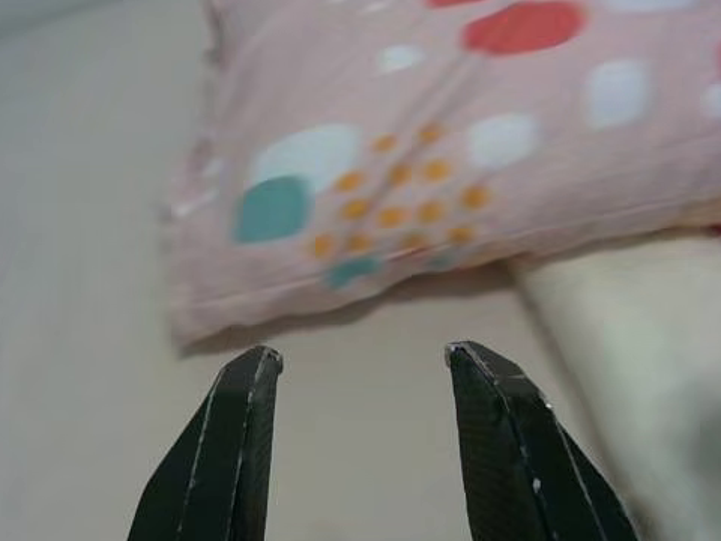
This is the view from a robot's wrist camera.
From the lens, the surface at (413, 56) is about 40.5 centimetres away.
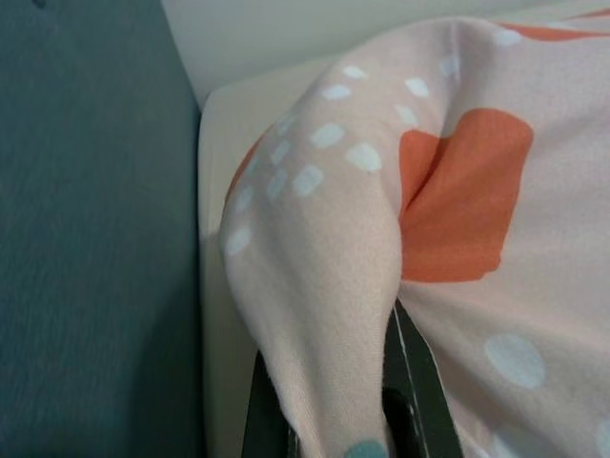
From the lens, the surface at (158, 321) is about 29.7 centimetres away.
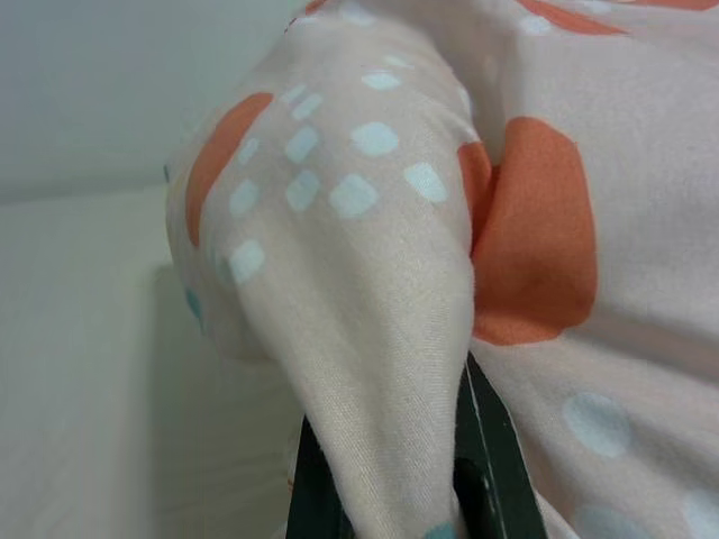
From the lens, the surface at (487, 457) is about 6.9 centimetres away.
